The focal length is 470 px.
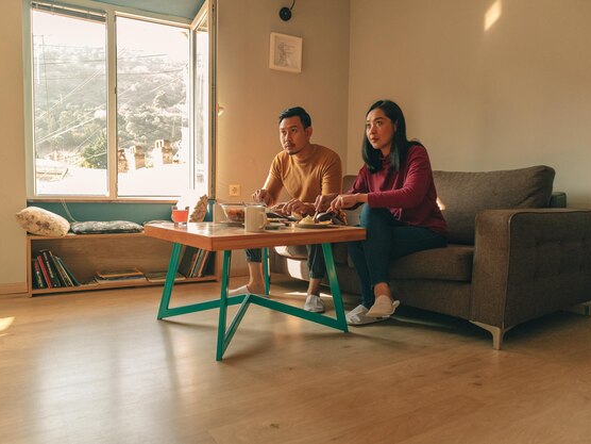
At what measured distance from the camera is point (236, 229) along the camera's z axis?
71.3 inches

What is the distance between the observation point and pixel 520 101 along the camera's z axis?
8.82 feet

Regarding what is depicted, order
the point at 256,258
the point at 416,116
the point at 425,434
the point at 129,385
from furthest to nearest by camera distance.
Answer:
the point at 416,116 → the point at 256,258 → the point at 129,385 → the point at 425,434

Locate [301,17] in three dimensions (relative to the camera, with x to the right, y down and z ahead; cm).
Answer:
(4, -156, 361)

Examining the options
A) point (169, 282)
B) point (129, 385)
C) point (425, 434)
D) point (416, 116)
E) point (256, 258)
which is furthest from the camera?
point (416, 116)

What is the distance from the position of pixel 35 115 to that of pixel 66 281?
1.14 m

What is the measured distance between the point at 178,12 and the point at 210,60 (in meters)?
0.74

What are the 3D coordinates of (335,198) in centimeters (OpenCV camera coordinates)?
(17, -10, 209)

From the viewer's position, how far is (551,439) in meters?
1.17

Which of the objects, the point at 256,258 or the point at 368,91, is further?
the point at 368,91

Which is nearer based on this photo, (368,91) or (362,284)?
(362,284)

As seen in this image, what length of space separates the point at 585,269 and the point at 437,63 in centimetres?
161

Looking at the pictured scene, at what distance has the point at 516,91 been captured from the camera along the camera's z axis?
271 centimetres

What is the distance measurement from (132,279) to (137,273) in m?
0.10

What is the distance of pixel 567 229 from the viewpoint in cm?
208

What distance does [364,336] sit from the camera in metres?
1.98

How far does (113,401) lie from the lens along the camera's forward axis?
1.30 m

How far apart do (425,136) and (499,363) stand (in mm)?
1880

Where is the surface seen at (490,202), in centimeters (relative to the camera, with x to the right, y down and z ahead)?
(96, -9, 237)

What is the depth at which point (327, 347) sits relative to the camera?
5.99 ft

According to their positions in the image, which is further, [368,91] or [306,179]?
[368,91]

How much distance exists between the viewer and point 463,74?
2994 mm

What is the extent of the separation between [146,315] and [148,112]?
172 centimetres
